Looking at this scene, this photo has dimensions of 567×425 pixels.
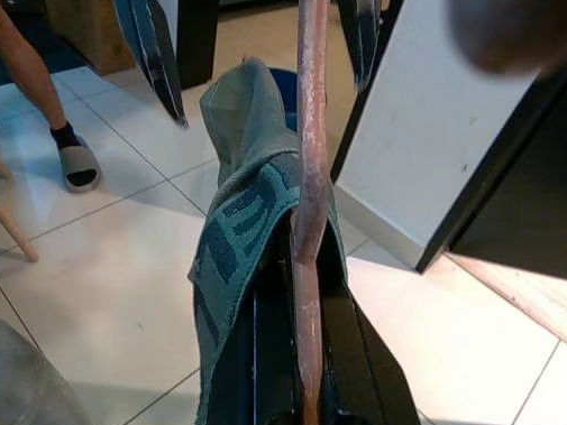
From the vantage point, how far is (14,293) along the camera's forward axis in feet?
3.447

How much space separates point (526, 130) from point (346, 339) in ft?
3.344

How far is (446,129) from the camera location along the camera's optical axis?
1.041 metres

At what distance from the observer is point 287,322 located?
0.235 feet

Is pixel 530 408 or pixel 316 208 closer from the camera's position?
pixel 316 208

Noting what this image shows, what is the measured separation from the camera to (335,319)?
0.237 ft

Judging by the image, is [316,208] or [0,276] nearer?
[316,208]

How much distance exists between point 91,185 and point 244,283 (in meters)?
1.344

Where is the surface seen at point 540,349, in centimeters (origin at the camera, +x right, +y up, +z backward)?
(61.6, -32.9, -112.4)

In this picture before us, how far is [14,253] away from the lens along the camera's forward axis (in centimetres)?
112.9

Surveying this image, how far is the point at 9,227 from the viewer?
106.4 cm

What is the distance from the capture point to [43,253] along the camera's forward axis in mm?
1140

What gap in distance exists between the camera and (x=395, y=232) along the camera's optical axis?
1.243m

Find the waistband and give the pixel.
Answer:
[244, 219]

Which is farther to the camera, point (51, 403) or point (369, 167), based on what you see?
point (369, 167)

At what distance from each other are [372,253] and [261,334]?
1.233 m

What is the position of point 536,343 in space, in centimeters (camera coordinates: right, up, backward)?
(61.1, -31.9, -113.5)

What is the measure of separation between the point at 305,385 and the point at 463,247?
1.272 metres
